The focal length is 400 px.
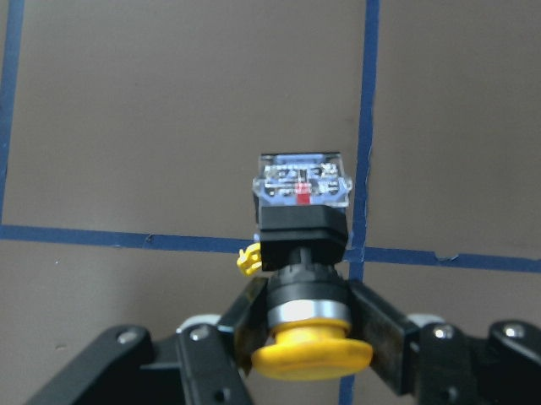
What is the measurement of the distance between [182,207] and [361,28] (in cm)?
17.3

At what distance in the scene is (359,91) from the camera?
270 mm

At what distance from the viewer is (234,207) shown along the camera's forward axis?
26.2 cm

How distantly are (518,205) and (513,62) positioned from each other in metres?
0.101

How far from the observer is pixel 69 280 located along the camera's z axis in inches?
9.98

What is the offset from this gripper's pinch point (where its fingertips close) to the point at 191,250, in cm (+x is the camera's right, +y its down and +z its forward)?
(-6.8, -0.6, 10.0)

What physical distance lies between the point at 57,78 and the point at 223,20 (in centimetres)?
11.6

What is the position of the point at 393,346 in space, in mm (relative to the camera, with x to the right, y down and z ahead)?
(31, 39, 107)

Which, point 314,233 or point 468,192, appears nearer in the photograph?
point 314,233

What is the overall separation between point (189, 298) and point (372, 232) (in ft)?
0.422

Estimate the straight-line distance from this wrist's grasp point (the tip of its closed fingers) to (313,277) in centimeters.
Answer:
3.3

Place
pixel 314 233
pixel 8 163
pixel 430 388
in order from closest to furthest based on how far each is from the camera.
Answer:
pixel 430 388 < pixel 314 233 < pixel 8 163

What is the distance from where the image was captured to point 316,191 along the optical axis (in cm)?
14.6

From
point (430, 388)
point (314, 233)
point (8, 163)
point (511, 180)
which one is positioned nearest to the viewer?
point (430, 388)

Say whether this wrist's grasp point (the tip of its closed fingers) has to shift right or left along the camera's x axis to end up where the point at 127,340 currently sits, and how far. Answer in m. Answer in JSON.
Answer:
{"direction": "left", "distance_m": 0.050}

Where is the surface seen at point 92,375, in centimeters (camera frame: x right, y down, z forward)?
(-4.2, 4.0, 9.0)

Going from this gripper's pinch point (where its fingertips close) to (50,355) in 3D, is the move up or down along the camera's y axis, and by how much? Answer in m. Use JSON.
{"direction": "down", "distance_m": 0.060}

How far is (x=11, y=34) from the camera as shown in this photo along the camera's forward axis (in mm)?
258

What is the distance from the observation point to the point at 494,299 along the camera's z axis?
0.889 feet

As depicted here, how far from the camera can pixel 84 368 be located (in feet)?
0.306

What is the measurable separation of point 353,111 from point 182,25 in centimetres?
12.9

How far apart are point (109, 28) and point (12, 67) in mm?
68

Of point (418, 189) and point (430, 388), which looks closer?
point (430, 388)

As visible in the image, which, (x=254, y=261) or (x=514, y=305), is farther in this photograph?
(x=514, y=305)

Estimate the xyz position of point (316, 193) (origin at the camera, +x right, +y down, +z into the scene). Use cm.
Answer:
(1.4, -0.3, 14.6)

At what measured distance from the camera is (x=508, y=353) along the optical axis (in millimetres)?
98

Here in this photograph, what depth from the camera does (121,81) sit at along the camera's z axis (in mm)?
261
